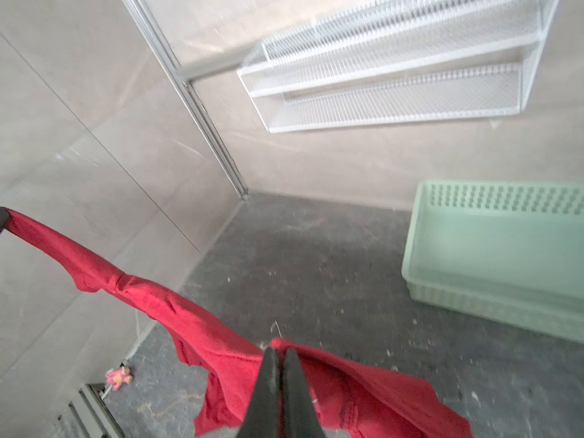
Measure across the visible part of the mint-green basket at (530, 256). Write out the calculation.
Physical size ≈ 24.7 cm
Edges: (524, 327), (527, 183)
Apparent size = sqrt((527 - 524)^2 + (327 - 183)^2) = 144 px
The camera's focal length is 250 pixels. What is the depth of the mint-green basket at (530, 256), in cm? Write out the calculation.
Distance from the camera = focal length * physical size / apparent size = 250 * 24.7 / 144 = 42.9 cm
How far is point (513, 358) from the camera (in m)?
0.384
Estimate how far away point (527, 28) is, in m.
0.257
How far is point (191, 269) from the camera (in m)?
0.859
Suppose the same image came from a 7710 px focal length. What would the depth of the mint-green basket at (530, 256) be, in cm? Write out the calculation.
Distance from the camera = focal length * physical size / apparent size = 7710 * 24.7 / 144 = 1322.5 cm
